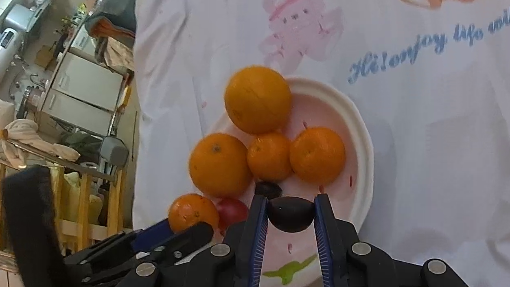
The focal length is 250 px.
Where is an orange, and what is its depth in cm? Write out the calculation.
Location: (258, 95)
Edges: (250, 66), (265, 132)
Size in the image = sqrt((265 - 250)**2 + (132 - 66)**2) = 68 px
Physical size ~ 5.9 cm
Distance = focal length * physical size / size in the image = 250 * 5.9 / 68 = 21.7 cm
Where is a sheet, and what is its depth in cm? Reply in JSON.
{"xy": [459, 1], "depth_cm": 16.7}
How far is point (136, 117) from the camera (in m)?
1.76
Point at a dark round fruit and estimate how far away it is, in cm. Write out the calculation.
Location: (290, 214)
Edges: (290, 196), (290, 232)
Size in the image = 232 - 196 = 36 px
Physical size ~ 1.8 cm
Distance = focal length * physical size / size in the image = 250 * 1.8 / 36 = 12.5 cm
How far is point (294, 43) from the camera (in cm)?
26.6
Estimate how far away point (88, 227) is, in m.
1.13
